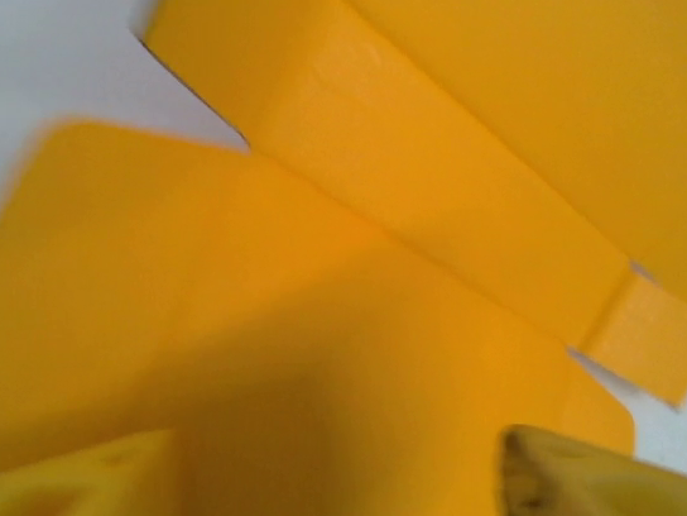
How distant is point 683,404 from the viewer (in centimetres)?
19.9

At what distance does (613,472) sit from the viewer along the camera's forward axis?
71mm

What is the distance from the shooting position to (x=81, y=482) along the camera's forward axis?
7.0 cm

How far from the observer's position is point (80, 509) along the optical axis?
0.207 feet

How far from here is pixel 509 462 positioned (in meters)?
0.091

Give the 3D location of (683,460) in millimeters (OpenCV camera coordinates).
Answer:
(134, 80, 193)

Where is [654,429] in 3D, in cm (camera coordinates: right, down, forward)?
(12.3, 6.7, 19.4)

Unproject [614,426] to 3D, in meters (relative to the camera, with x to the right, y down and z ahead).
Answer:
(0.103, 0.064, 0.188)

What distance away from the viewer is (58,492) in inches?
2.75

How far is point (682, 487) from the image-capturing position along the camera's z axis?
68 millimetres

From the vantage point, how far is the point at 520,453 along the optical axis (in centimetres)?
8.6

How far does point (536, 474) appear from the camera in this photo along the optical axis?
0.260 feet
